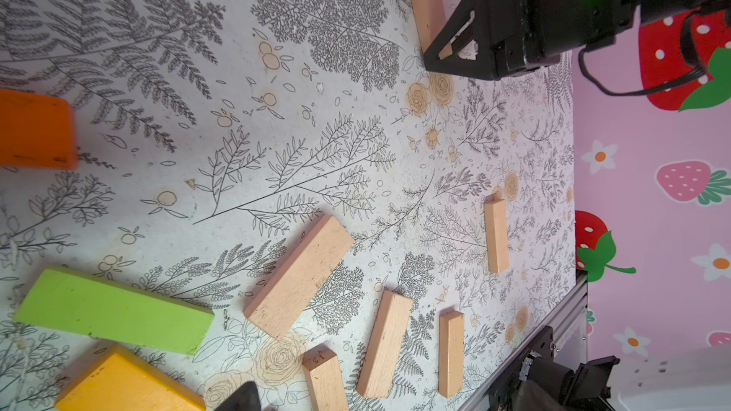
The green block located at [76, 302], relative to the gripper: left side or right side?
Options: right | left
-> left
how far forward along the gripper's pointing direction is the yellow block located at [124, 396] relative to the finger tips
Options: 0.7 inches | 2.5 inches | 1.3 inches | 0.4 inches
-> 1.3 inches
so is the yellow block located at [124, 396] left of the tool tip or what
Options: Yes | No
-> Yes
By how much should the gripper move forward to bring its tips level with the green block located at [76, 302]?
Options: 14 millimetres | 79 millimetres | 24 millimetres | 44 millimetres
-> 44 millimetres
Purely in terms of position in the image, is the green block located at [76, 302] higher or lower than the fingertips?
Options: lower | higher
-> higher
